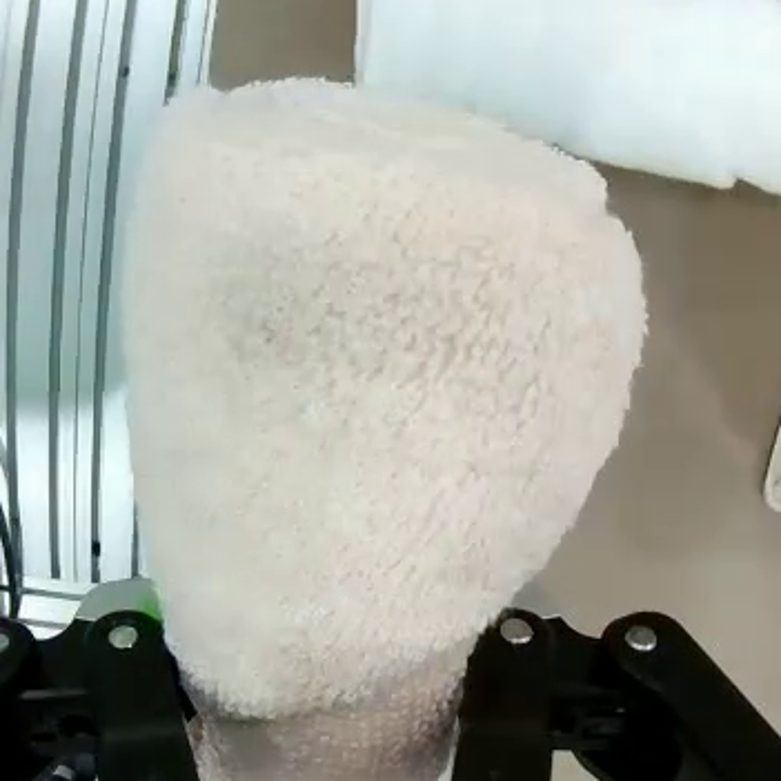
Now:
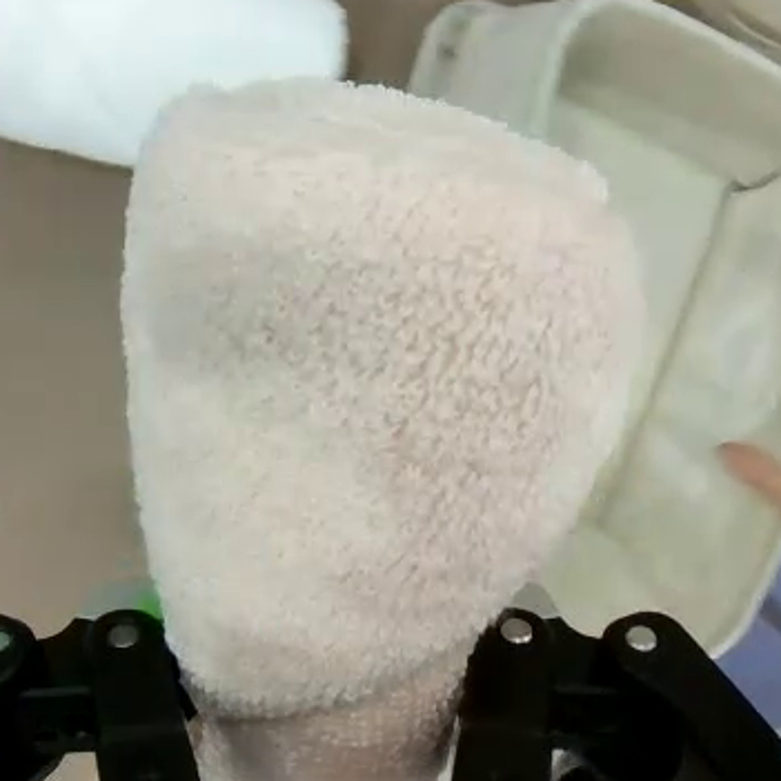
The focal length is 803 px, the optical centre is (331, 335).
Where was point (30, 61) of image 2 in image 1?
[638, 82]
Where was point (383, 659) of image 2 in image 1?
moved
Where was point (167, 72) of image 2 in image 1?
[754, 94]
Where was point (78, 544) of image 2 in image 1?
[572, 561]
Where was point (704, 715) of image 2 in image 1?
on the gripper
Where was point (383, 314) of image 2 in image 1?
moved
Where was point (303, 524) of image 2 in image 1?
moved
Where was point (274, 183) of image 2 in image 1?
moved
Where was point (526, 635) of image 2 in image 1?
on the gripper
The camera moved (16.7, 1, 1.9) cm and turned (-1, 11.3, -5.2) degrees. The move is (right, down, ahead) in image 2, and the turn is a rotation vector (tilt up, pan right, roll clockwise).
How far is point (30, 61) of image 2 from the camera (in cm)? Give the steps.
Match in image 1: (638, 82)
Lens distortion: too large to triangulate
Depth by eye ~ 25.3 cm
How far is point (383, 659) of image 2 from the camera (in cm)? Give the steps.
Match in image 1: it moved, so can't triangulate
Depth by eye ~ 9.8 cm
